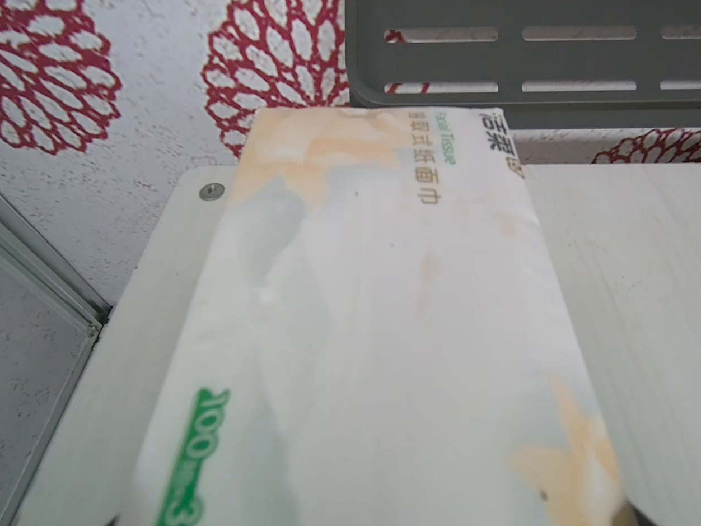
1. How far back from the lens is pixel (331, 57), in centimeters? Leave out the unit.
33.2
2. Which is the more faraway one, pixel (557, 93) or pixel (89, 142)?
pixel (89, 142)
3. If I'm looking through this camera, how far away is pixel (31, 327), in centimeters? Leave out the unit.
53.0
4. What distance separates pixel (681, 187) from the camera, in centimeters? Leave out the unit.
16.4
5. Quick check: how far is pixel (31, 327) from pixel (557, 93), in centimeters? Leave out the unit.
64.3
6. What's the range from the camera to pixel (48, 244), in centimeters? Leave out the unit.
51.7
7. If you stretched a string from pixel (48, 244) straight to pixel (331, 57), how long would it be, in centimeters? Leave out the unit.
43.0
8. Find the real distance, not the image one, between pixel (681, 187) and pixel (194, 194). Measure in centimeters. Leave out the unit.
23.7
